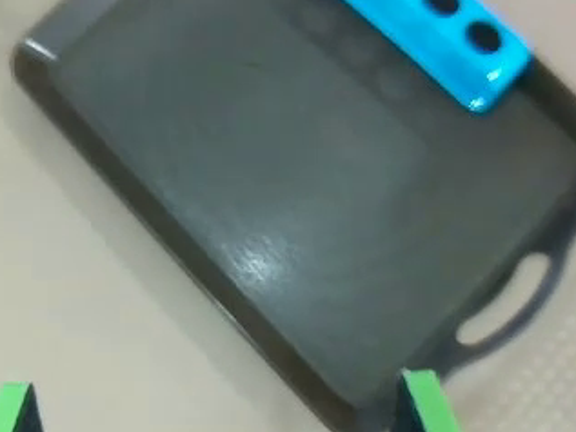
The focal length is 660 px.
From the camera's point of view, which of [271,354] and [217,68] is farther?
[217,68]

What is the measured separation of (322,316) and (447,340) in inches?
3.43

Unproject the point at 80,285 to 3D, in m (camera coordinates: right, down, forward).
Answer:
(-0.149, 0.051, 0.461)

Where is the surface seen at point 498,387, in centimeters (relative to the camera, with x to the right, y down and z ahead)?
(14.8, 11.8, 43.5)

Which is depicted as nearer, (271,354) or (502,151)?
(271,354)

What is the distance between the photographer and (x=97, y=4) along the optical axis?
0.49 m

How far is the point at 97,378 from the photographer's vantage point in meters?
0.45

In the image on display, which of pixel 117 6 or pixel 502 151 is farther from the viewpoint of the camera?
pixel 117 6

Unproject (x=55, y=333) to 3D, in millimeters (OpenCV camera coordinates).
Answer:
(-168, 86, 455)

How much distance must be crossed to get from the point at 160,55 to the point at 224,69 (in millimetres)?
52

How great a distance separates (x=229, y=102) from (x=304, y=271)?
0.13 meters

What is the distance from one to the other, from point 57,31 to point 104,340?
0.24 metres

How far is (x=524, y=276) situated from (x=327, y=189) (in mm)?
151

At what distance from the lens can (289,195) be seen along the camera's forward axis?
462 mm

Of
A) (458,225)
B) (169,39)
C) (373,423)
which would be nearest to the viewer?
(373,423)

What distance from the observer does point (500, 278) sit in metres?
0.44

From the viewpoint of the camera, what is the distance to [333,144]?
46.8 cm

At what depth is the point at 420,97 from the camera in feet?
1.55

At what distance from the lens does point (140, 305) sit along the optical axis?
1.498ft

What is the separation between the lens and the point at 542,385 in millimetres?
433

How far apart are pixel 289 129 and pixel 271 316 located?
0.436ft

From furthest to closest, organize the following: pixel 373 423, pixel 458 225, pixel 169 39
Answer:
pixel 169 39 → pixel 458 225 → pixel 373 423

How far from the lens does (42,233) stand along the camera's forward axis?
47.0cm
